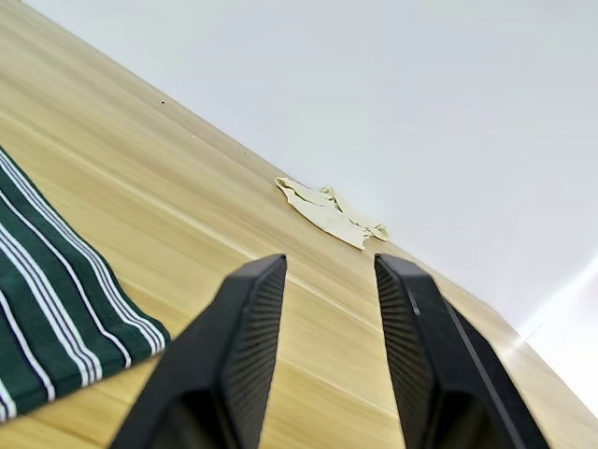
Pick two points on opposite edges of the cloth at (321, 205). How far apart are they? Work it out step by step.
Physical size ≈ 21.7 cm
Opposite edges: (283, 178), (367, 237)
Apparent size = √((367 - 283)² + (237 - 178)²) = 103 px
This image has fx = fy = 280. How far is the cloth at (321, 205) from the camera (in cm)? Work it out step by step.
Distance from the camera = focal length × physical size / apparent size = 280 × 21.7 / 103 = 59.0 cm
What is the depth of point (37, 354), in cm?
12.5
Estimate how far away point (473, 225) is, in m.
0.65
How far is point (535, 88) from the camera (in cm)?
52.9
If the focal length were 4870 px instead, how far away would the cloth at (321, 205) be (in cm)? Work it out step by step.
Distance from the camera = focal length × physical size / apparent size = 4870 × 21.7 / 103 = 1026.0 cm
